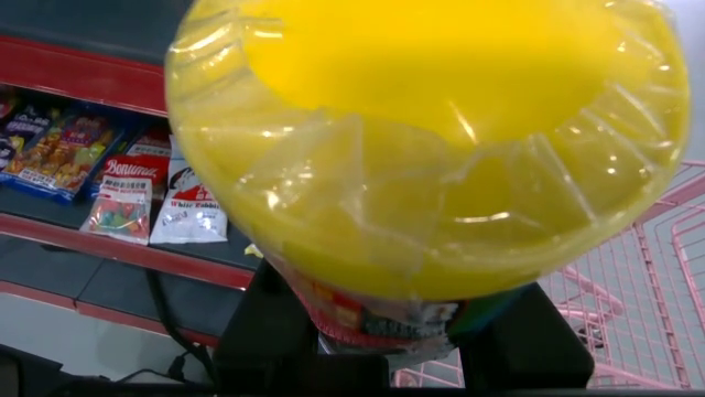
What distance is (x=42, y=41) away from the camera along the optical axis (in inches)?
11.70

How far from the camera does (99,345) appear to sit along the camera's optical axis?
3.277 ft

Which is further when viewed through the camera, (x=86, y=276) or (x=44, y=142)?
(x=86, y=276)

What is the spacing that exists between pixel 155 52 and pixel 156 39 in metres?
0.021

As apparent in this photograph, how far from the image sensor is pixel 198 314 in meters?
0.986

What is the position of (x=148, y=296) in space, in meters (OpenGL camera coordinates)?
(-0.562, -0.265, -1.006)

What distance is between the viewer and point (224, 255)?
646 millimetres

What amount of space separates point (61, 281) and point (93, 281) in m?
0.087

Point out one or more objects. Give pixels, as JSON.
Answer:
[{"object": "pink cart", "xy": [661, 288]}]

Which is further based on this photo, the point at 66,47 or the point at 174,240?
the point at 174,240

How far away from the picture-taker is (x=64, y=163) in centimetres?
69.7

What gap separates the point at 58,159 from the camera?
0.703 metres

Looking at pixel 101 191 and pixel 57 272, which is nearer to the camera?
pixel 101 191

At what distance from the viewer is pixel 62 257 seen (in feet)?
3.439

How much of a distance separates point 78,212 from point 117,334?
0.512 m

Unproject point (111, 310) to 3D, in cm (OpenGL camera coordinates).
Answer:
(-65.1, -29.9, -98.7)

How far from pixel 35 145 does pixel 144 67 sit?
0.635 metres

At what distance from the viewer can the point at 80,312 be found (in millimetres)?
1019
